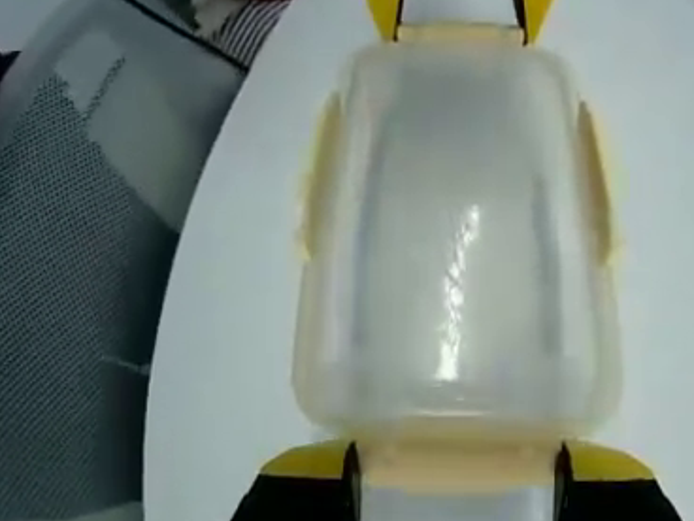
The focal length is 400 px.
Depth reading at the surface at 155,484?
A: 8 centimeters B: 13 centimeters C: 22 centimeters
C
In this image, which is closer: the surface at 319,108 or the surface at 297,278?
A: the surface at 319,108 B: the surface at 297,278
B
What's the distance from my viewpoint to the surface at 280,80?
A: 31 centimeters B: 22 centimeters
A
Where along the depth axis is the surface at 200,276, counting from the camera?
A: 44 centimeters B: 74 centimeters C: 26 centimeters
C
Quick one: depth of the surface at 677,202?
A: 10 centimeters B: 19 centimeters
B
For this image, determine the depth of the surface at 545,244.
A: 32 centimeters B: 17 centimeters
B
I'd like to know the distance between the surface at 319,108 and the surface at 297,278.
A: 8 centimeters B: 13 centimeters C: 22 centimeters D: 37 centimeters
B
